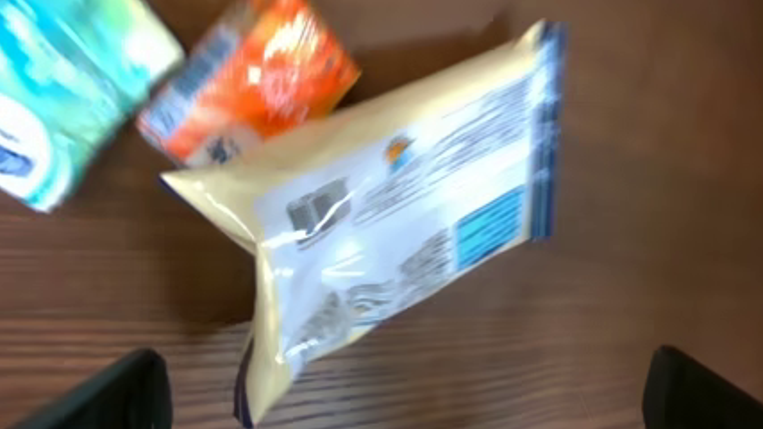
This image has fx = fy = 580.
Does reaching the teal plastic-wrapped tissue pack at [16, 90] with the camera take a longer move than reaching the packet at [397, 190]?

No

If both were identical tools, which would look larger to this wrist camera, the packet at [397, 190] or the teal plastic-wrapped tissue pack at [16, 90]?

The teal plastic-wrapped tissue pack

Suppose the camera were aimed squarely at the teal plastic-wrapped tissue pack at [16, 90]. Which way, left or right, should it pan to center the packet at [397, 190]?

Right

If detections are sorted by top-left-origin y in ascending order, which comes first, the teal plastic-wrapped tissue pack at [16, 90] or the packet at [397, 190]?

The teal plastic-wrapped tissue pack

